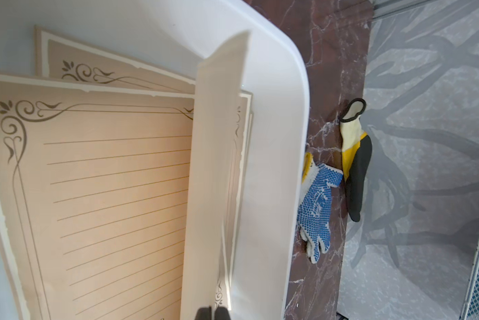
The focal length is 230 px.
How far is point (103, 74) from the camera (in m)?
0.163
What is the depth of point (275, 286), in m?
0.256
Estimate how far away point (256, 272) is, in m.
0.274
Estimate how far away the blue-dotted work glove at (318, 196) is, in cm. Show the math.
Physical size ≈ 15.6 cm
Opposite edges: (308, 256), (324, 164)
Apparent size = √((324 - 308)² + (256 - 164)²) = 93 px
Distance = focal length × physical size / apparent size = 230 × 15.6 / 93 = 38.6 cm
